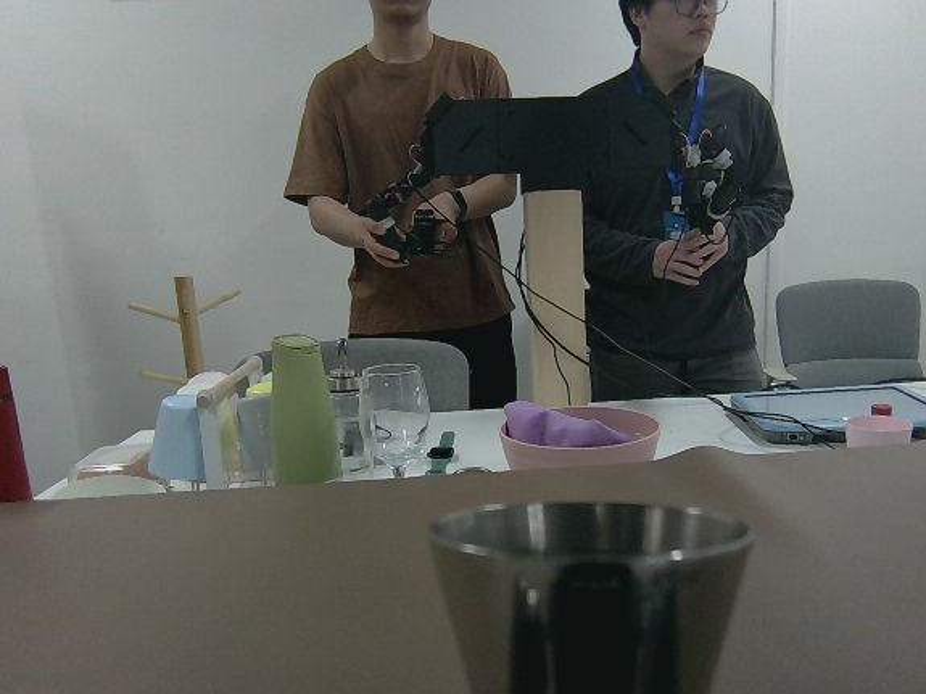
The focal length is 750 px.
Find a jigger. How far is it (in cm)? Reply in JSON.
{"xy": [588, 607], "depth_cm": 19.0}
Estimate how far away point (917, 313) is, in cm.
230.3
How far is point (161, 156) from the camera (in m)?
2.380
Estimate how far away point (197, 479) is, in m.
0.834
